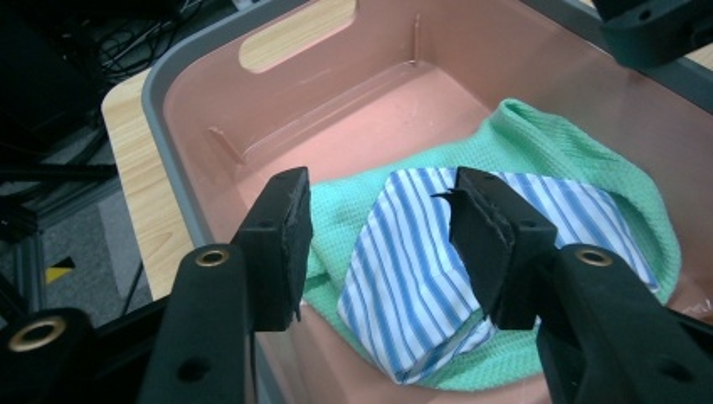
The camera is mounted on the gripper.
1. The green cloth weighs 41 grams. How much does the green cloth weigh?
The green cloth weighs 41 grams.
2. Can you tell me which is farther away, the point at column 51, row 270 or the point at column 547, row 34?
The point at column 51, row 270 is the farther one.
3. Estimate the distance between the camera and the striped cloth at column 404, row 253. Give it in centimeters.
I'd estimate 18.3 centimetres.
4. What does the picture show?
A black gripper is held over a pink bin containing a green cloth and a blue and white striped cloth.
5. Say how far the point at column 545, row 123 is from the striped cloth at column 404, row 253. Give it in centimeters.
Straight line: 10.3 centimetres.
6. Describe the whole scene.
A pink plastic bin with a grey rim sits on a light wooden surface, with a blue and white striped cloth lying on a green textured cloth inside it. Black gripper fingers reach in from the bottom of the view. On the left, dark cables and a grey floor are visible beyond the table's edge.
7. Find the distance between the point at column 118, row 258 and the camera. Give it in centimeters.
I'd say 102.1 centimetres.
